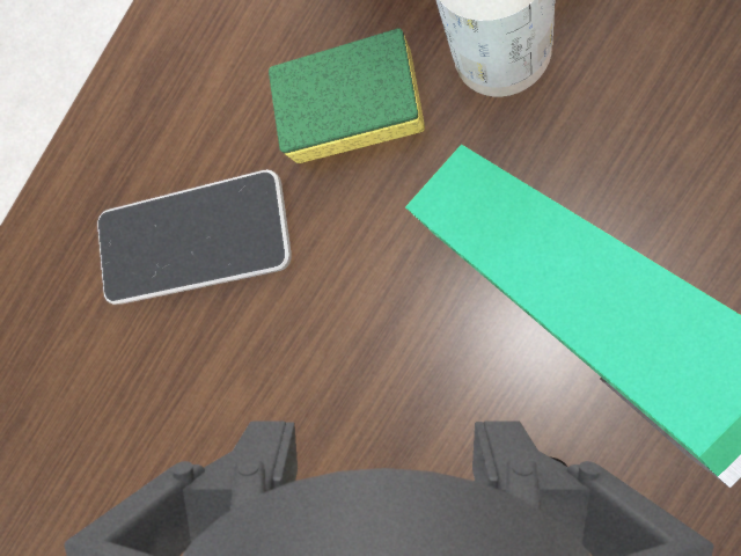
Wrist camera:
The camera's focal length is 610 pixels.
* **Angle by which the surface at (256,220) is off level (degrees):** 0
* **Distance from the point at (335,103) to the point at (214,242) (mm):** 129
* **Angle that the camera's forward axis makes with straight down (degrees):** 16
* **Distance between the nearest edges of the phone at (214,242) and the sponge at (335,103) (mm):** 16
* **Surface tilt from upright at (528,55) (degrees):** 0
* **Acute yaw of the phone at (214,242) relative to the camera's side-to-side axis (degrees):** 9
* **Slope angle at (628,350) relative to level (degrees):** 32
